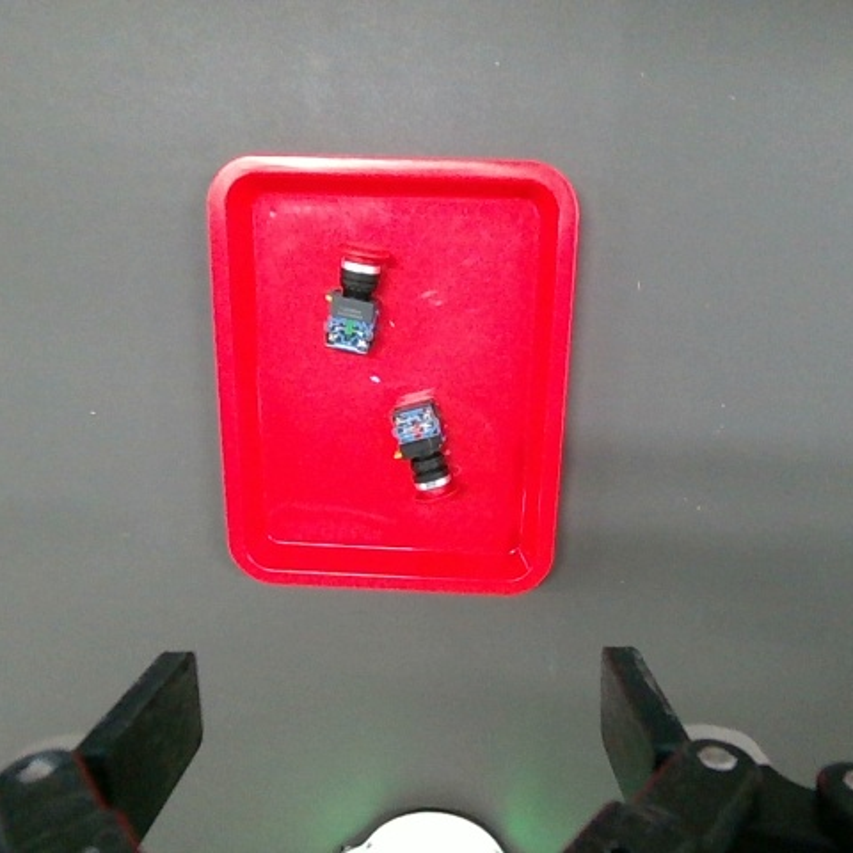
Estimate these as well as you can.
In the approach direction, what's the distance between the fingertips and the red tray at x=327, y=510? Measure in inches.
16.2
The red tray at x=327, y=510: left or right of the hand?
left
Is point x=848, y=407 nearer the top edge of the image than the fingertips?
yes
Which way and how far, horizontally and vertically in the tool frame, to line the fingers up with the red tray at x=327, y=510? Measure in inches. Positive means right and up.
-3.5, -1.5
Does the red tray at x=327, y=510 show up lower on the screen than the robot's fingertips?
no
